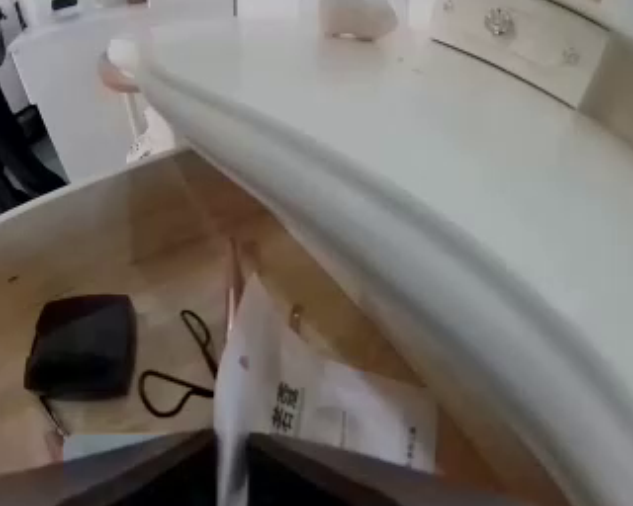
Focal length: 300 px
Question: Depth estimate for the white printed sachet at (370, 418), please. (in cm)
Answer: approximately 16.0 cm

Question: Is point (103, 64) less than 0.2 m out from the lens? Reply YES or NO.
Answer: NO

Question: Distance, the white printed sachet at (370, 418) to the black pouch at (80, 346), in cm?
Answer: approximately 18.0 cm

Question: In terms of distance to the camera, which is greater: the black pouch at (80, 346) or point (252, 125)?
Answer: the black pouch at (80, 346)

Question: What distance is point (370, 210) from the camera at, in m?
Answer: approximately 0.068 m

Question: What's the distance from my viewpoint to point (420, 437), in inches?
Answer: approximately 6.3 in

